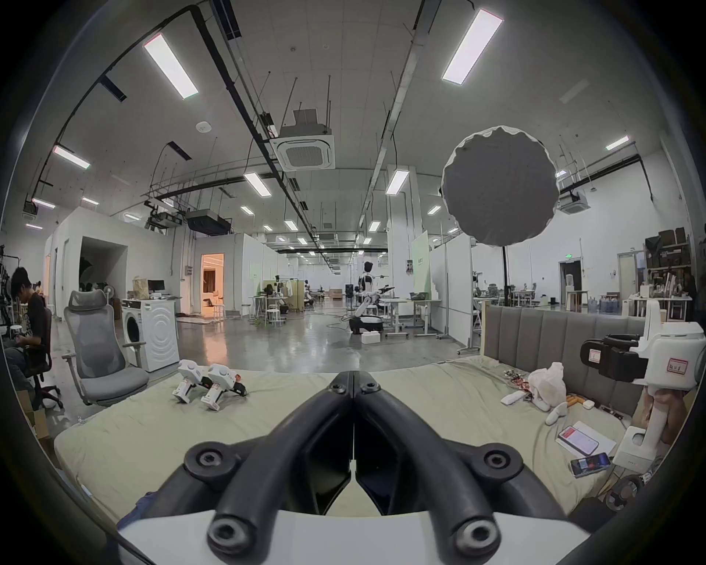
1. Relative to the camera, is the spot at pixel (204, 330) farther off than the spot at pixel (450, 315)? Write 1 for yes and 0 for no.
1
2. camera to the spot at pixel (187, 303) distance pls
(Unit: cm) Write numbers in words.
Five hundred eighty-two centimetres
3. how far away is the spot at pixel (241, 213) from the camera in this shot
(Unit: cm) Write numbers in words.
Seven hundred six centimetres
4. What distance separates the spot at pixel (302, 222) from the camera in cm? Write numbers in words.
Seven hundred sixty-four centimetres
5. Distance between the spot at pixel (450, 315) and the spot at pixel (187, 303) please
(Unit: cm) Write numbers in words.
Seven hundred ninety-seven centimetres
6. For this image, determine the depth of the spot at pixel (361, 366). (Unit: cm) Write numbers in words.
Two hundred fifty-three centimetres
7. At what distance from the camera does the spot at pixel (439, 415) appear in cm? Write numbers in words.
Sixty-five centimetres
